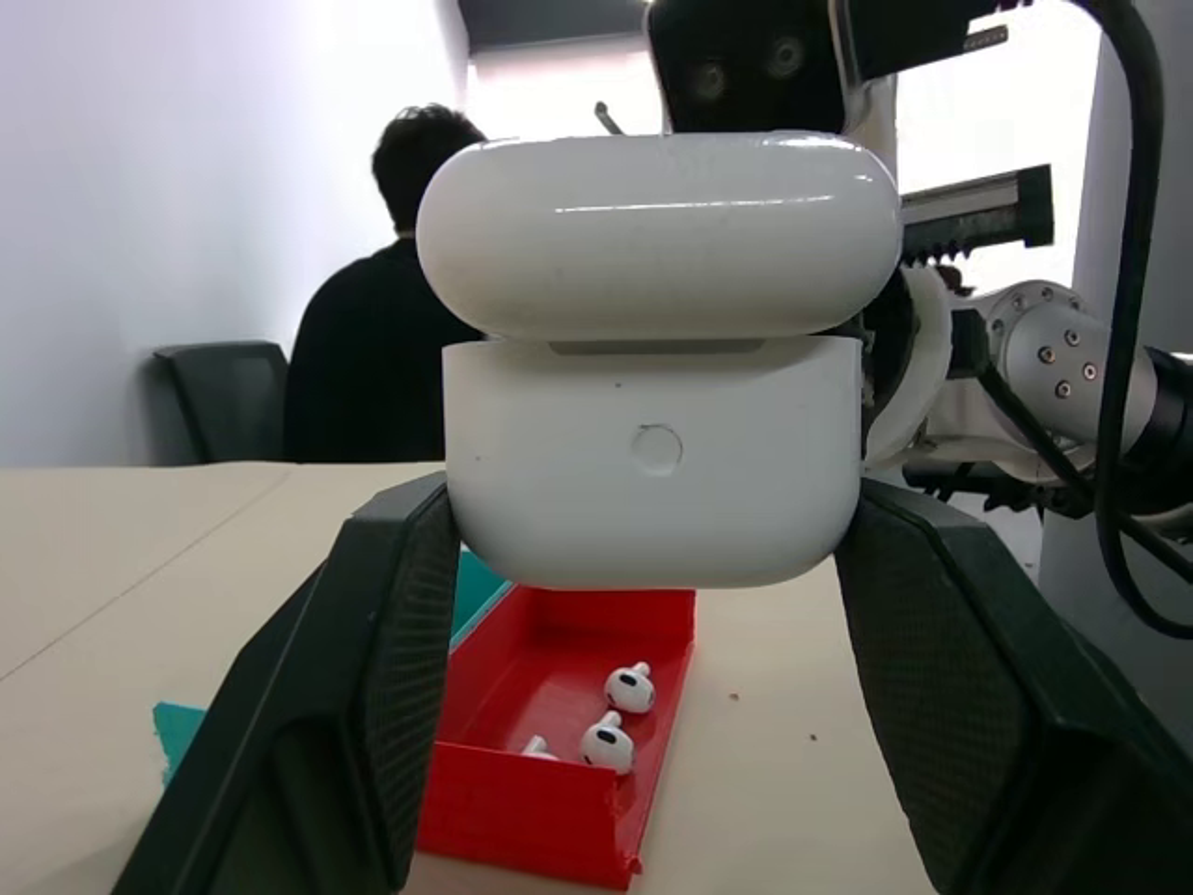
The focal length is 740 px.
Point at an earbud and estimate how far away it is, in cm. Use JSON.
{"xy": [627, 688], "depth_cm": 30.6}
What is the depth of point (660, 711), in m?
0.31
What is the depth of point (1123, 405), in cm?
18.1
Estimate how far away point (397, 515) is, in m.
0.08
